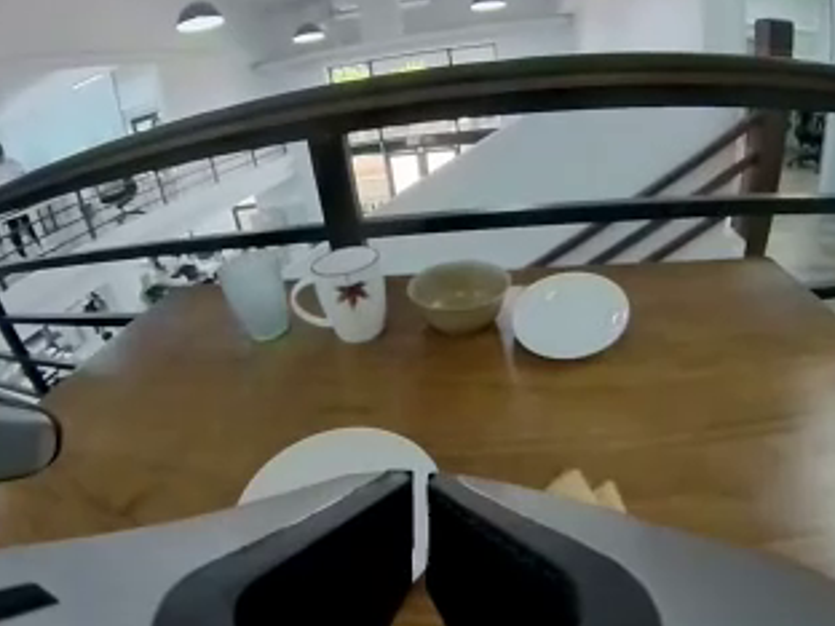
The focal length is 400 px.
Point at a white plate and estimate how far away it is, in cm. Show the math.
Position in the image: (571, 314)
Edges: (512, 317), (627, 317)
Size in pixels = 627 − 512 = 115 px
Physical size ≈ 12.7 cm
Depth = focal length × physical size ÷ size in pixels = 400 × 12.7 ÷ 115 = 44.2 cm
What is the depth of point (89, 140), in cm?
370.1
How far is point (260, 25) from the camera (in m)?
4.584
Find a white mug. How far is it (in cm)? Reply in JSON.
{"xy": [343, 276], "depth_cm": 41.3}
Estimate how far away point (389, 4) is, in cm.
441.6
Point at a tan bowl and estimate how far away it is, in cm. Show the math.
Position in the image: (456, 295)
Edges: (410, 296), (501, 296)
Size in pixels = 501 − 410 = 91 px
Physical size ≈ 10.6 cm
Depth = focal length × physical size ÷ size in pixels = 400 × 10.6 ÷ 91 = 46.6 cm
